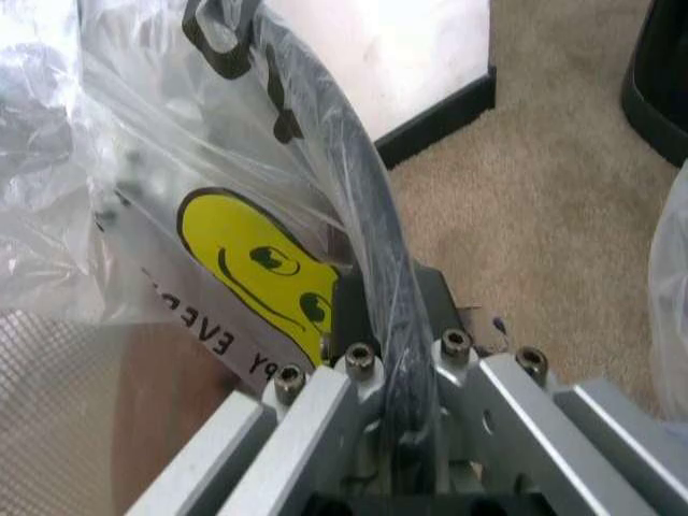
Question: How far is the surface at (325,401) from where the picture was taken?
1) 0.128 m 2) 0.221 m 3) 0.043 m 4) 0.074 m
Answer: 4)

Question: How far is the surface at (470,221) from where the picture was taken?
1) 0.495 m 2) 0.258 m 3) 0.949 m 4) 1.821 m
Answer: 1)

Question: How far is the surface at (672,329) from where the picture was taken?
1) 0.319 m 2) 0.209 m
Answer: 1)

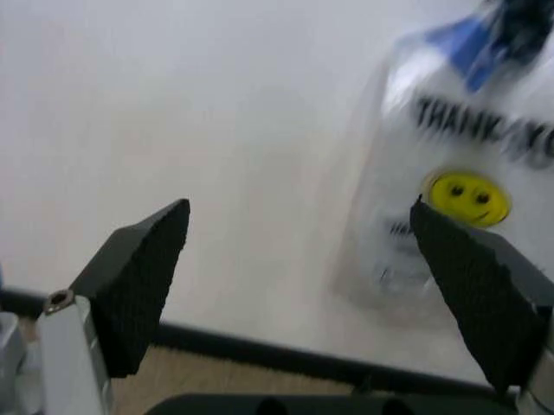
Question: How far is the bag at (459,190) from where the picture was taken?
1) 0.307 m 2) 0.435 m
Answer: 2)

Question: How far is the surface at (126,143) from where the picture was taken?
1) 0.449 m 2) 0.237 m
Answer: 1)

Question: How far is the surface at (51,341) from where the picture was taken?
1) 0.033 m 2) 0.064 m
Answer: 2)

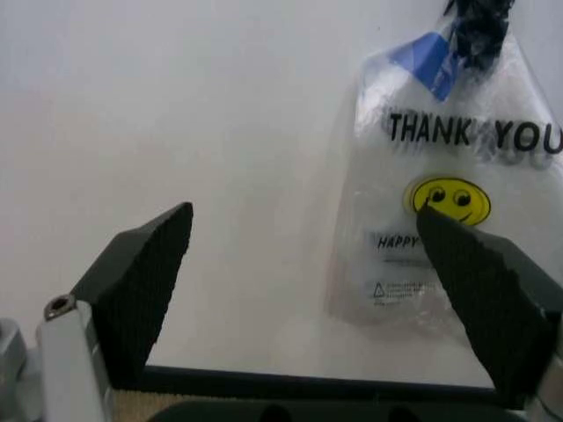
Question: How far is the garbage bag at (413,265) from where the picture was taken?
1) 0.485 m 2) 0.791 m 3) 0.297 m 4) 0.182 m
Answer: 1)

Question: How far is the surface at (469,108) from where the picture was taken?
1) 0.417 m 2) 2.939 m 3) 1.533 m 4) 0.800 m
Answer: 1)

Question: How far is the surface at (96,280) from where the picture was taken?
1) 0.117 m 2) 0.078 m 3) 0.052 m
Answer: 2)

